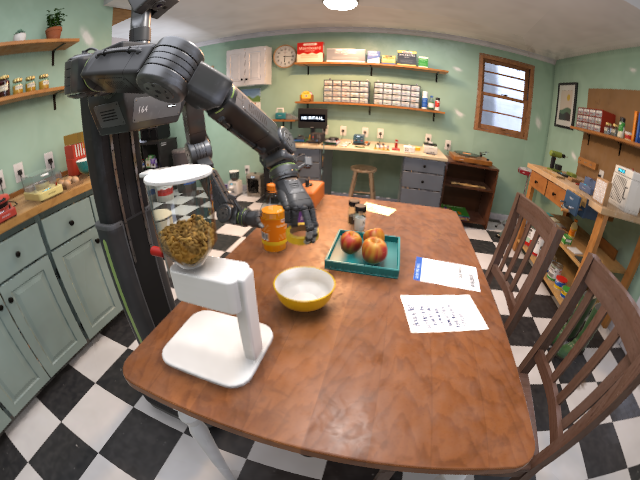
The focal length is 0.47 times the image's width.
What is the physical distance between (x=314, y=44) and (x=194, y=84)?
3.076 metres

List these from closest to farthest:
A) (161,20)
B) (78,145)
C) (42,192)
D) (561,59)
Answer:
(42,192) < (78,145) < (161,20) < (561,59)

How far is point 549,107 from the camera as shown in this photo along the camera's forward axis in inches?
100.91

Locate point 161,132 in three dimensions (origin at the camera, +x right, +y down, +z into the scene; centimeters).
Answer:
(-225.8, -153.1, 368.0)

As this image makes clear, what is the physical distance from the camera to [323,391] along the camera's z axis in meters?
0.482

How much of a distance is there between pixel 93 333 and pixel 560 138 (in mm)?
4431

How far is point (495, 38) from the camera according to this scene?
2261mm

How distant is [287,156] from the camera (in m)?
0.609

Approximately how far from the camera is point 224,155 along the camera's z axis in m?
3.885

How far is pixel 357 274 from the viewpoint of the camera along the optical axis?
828mm

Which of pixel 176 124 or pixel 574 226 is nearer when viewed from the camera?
pixel 574 226

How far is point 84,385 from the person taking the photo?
1103mm

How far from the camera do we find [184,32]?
2.590m

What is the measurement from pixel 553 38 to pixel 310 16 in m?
2.350

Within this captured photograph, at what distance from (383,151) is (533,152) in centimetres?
196.5

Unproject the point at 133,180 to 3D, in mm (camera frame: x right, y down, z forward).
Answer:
(-615, -196, 845)

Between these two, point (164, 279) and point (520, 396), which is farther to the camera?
point (164, 279)

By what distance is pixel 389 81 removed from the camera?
299.3 centimetres

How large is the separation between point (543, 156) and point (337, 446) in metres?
3.861

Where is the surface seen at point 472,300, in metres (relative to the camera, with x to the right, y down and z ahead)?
(0.403, 0.160, 0.713)

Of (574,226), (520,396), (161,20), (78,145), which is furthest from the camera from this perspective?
(161,20)

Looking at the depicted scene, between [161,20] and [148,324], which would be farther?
[161,20]

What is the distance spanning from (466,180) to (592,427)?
320.0cm
